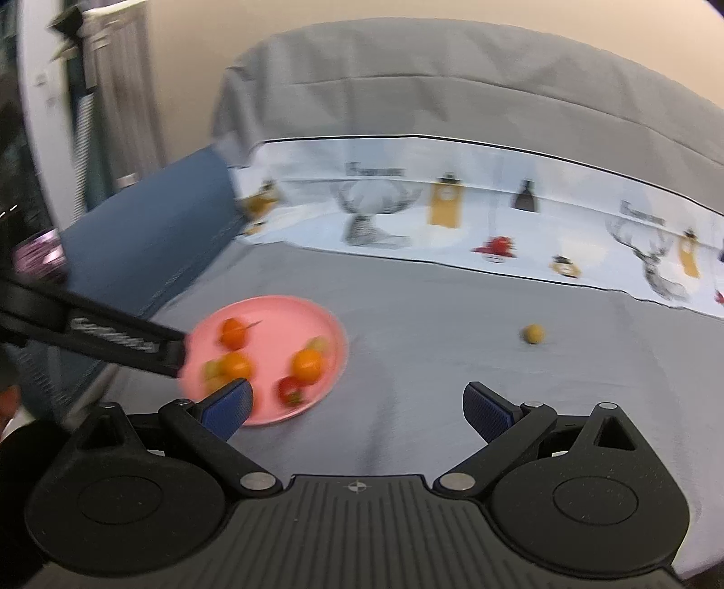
Q: What's the z-distance of the spot at (576, 393) from the camera?
A: Roughly 13.3 in from the viewpoint.
Q: Which sits closer to the camera, the spot at (425, 453) or the spot at (588, 125), in this frame?
A: The spot at (425, 453).
Q: The spot at (538, 442): less than 2 in from camera?
A: no
Q: In terms of depth, which comes first from the camera: the spot at (263, 350) or the spot at (298, 50)?
A: The spot at (263, 350) is closest.
Q: What depth would a depth sensor at the camera report for the spot at (286, 55)?
A: 22.6 in or so.
